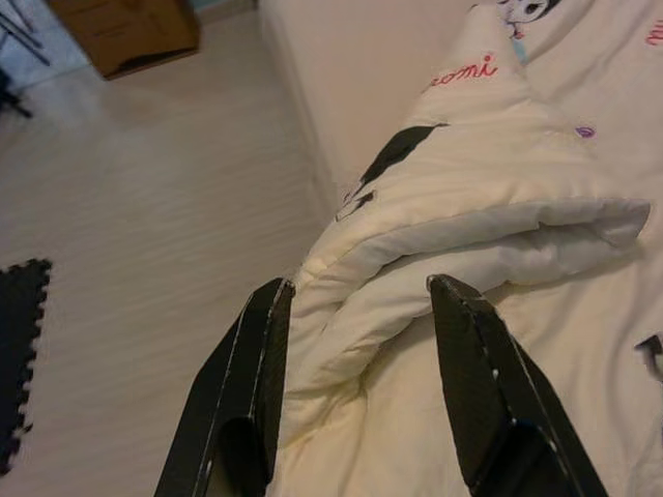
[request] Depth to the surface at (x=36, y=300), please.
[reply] The camera is 120.3 centimetres from the surface at (x=36, y=300).
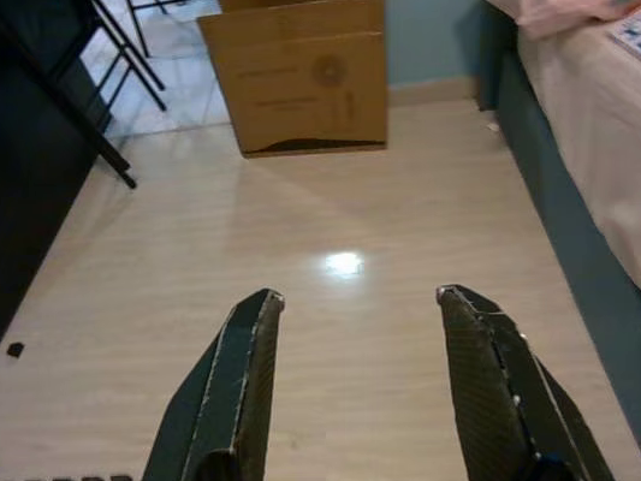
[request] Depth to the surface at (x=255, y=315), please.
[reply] The camera is 9.2 centimetres from the surface at (x=255, y=315).
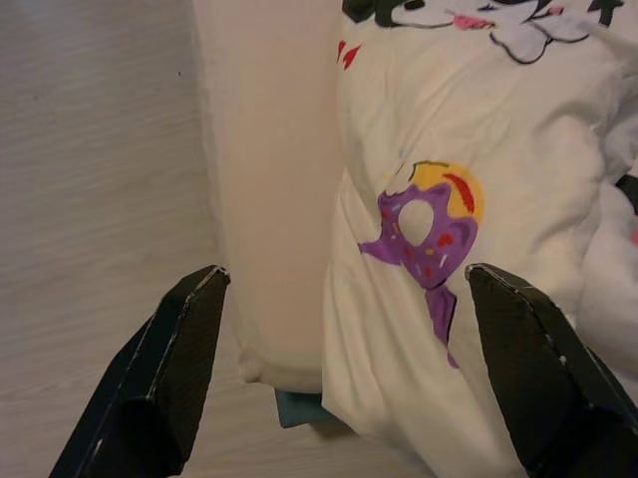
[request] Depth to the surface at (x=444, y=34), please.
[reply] The camera is 31.6 centimetres from the surface at (x=444, y=34).
